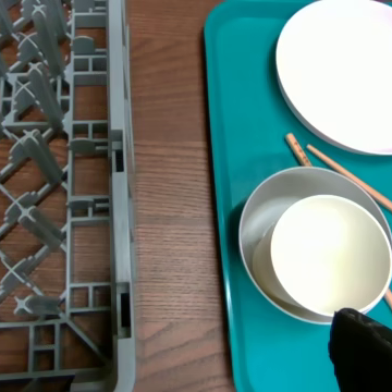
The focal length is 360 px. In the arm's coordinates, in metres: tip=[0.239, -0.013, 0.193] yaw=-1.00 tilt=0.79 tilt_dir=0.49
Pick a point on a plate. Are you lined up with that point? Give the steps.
Plate: pixel (364, 70)
Where the gripper would land if lowered vertically: (141, 319)
Error right in the image ≈ 0.228 m
Error up in the image ≈ 0.252 m
Image right, in the arm's axes = (cos(yaw), sin(yaw)) = (cos(-1.00), sin(-1.00)) = (0.540, -0.841)
Image up, in the arm's axes = (-sin(yaw), cos(yaw)) = (0.841, 0.540)
Move = error right × image right + error up × image up = 0.228 × (0.540, -0.841) + 0.252 × (0.841, 0.540) = (0.335, -0.056) m
New position = tip + move = (0.239, -0.013) + (0.335, -0.056) = (0.574, -0.069) m
Distance to move = √(0.335² + (-0.056)²) = 0.340 m
Lined up (within 0.02 m)? 0.340 ≥ 0.02, so no
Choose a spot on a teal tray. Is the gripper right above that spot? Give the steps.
Teal tray: pixel (227, 130)
Where the gripper would land if lowered vertically: (141, 319)
Error right in the image ≈ 0.079 m
Error up in the image ≈ 0.174 m
Image right, in the arm's axes = (cos(yaw), sin(yaw)) = (cos(-1.00), sin(-1.00)) = (0.540, -0.841)
Image up, in the arm's axes = (-sin(yaw), cos(yaw)) = (0.841, 0.540)
Move = error right × image right + error up × image up = 0.079 × (0.540, -0.841) + 0.174 × (0.841, 0.540) = (0.189, 0.028) m
New position = tip + move = (0.239, -0.013) + (0.189, 0.028) = (0.428, 0.015) m
Distance to move = √(0.189² + 0.028²) = 0.191 m
Lined up (within 0.02 m)? 0.191 ≥ 0.02, so no
